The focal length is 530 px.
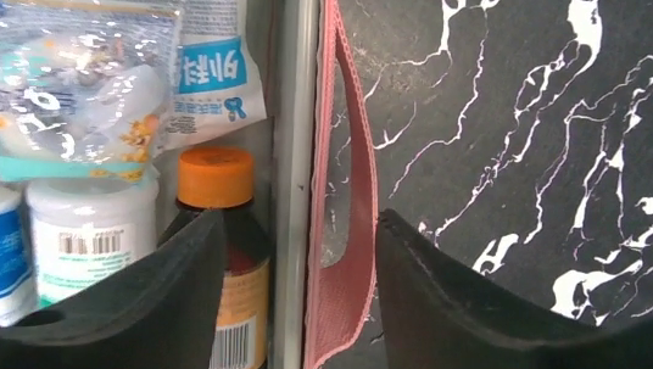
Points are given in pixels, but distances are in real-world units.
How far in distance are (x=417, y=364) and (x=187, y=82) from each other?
0.415 ft

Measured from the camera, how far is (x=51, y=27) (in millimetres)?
160

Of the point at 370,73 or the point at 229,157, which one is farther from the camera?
the point at 370,73

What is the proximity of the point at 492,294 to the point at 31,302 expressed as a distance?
7.44 inches

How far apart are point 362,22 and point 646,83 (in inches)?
5.49

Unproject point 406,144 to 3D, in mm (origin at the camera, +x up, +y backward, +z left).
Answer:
(19, -241, -36)

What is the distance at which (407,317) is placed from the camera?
0.102 m

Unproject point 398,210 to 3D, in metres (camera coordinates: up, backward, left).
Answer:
(-0.012, -0.252, -0.034)

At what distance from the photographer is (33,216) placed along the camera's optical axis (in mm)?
181

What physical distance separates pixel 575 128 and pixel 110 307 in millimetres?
233

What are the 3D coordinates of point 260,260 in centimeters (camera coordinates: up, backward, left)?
(-2.8, -19.7, 2.5)

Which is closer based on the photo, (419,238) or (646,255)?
(419,238)

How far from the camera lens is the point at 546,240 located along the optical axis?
270 mm

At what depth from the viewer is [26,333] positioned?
0.205 ft

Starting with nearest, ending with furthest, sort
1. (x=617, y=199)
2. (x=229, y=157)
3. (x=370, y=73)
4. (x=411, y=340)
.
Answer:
1. (x=411, y=340)
2. (x=229, y=157)
3. (x=370, y=73)
4. (x=617, y=199)

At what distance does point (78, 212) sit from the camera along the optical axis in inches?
7.06

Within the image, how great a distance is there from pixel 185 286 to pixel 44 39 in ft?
0.363

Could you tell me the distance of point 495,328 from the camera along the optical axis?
68 millimetres

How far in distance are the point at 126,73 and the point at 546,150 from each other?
19.1 centimetres

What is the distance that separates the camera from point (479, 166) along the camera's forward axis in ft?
0.823

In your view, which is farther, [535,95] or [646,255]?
[646,255]

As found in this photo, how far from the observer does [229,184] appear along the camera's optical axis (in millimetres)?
188

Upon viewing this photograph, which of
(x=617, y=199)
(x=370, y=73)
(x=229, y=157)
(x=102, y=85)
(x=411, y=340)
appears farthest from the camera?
(x=617, y=199)
